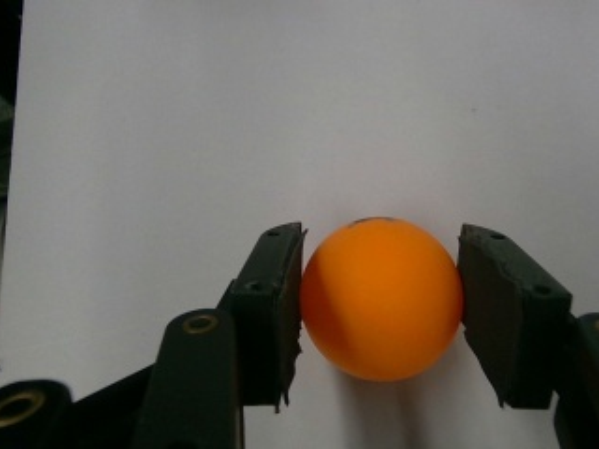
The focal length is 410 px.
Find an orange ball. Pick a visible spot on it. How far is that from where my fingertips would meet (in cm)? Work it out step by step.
Where the fingertips would meet: at (372, 248), depth ≈ 11.2 cm
Orange ball: at (380, 296), depth ≈ 7.3 cm
Forward = object depth − fingertip depth = 7.3 − 11.2 = -3.9 cm
Right of the fingertips ≈ -0.2 cm
Down from the fingertips ≈ 0.6 cm
Distance = √(forward² + right² + down²) = √((-3.9)² + (-0.2)² + 0.6²) = 4.0 cm
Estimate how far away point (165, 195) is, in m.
0.144
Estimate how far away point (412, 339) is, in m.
0.073
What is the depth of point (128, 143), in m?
0.152
